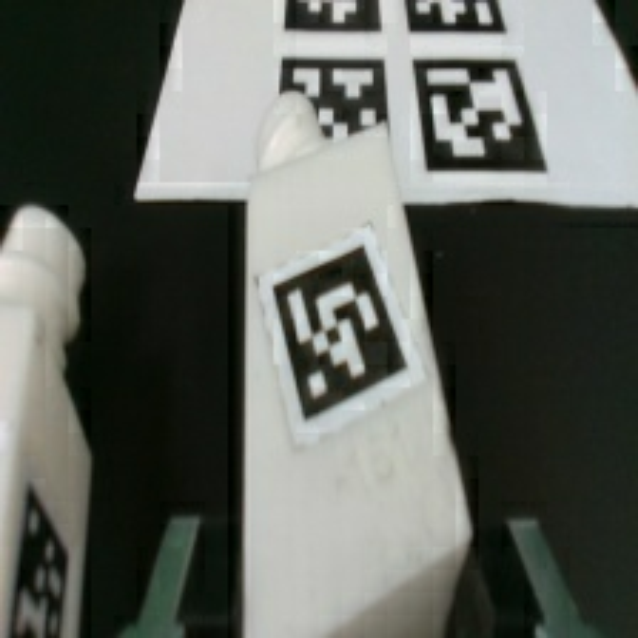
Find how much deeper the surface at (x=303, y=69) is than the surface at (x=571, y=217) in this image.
About 40 mm

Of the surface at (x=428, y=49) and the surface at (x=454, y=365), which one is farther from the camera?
The surface at (x=428, y=49)

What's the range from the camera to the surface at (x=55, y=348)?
About 115 mm

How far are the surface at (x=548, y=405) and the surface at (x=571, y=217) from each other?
About 54 mm

